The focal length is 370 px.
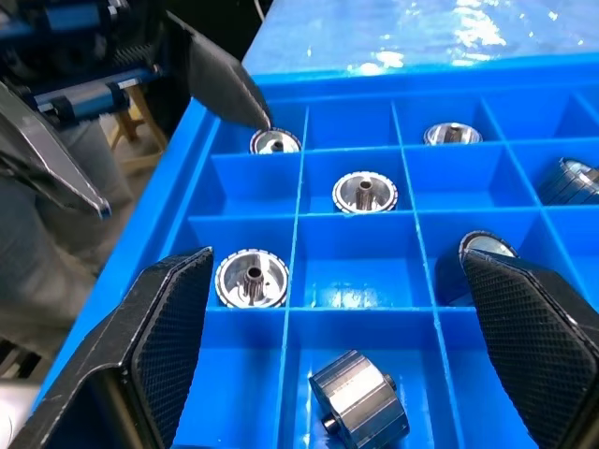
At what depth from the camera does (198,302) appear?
89 mm

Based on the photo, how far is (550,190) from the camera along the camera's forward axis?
187 millimetres

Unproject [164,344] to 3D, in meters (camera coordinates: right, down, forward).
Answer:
(-0.024, 0.022, 0.068)

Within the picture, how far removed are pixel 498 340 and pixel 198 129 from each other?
6.93 inches

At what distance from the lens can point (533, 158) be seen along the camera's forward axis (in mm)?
194

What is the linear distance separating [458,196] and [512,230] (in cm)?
4.4

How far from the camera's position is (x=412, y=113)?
232mm

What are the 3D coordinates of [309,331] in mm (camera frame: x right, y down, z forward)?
(7, 42, 150)

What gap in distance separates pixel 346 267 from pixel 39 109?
0.482ft

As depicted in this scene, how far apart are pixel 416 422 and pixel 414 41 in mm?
404

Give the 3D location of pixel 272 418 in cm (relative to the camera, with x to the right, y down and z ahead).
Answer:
(-0.8, 7.5, 14.5)

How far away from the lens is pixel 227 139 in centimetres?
23.3

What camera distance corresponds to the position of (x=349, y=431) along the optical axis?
0.117 m

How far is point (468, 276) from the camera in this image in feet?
0.334

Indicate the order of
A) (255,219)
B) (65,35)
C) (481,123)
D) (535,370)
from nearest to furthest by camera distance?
(535,370) < (65,35) < (255,219) < (481,123)

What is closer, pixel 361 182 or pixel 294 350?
pixel 294 350

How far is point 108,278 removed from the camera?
14.4 cm

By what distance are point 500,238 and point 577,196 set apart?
0.049 meters

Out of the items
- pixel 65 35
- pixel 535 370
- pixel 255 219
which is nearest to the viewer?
pixel 535 370

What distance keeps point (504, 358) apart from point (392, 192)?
0.382 ft

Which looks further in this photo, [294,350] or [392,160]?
[392,160]

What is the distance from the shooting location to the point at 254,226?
178mm
